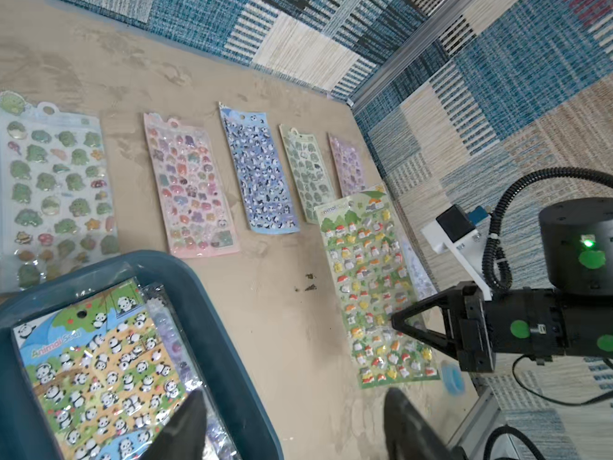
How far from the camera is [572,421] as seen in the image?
60.7cm

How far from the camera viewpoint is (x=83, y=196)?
322mm

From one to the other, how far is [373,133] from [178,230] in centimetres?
64.6

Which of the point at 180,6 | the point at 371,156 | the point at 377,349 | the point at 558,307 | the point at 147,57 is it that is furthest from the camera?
the point at 371,156

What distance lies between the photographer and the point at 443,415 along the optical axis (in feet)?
1.814

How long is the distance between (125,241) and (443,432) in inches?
22.05

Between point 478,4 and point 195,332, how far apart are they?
2.663 ft

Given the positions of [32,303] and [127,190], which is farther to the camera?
[127,190]

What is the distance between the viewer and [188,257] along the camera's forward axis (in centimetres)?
36.8

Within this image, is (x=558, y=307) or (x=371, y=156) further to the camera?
(x=371, y=156)

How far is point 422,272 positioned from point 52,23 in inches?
29.09

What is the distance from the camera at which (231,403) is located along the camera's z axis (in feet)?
0.994

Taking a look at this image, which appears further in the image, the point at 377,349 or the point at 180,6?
the point at 180,6

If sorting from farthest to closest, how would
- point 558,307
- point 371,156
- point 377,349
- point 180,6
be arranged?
point 371,156 → point 180,6 → point 377,349 → point 558,307

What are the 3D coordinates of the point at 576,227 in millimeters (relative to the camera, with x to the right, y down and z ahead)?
(207, -2, 245)

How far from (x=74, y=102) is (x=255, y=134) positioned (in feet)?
0.831

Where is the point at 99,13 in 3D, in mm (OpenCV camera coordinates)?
(-311, -304, 453)

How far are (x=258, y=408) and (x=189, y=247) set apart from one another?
18.6 centimetres

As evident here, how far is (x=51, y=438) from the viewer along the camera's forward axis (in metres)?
0.229

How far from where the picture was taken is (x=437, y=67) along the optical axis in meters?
0.739

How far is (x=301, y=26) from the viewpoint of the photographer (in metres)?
0.611

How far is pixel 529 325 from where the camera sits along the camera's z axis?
28.9 centimetres

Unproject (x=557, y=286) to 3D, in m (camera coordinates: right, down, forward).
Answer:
(0.216, 0.045, 0.277)
